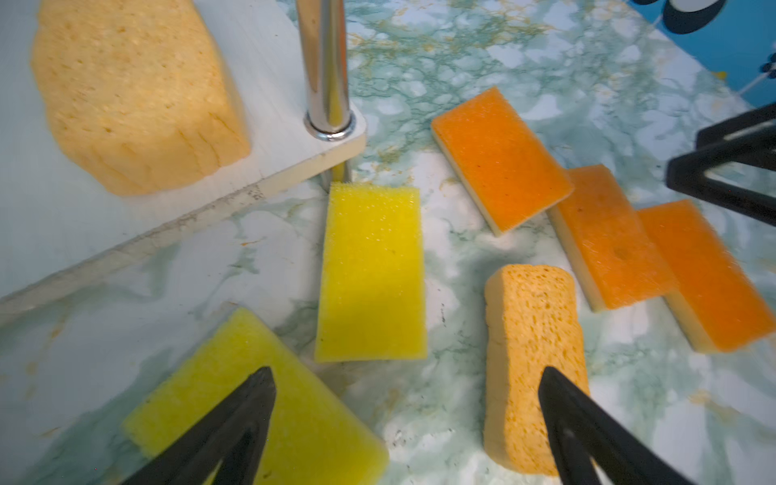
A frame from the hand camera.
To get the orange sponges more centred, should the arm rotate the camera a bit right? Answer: Yes
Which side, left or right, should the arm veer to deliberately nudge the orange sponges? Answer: Right
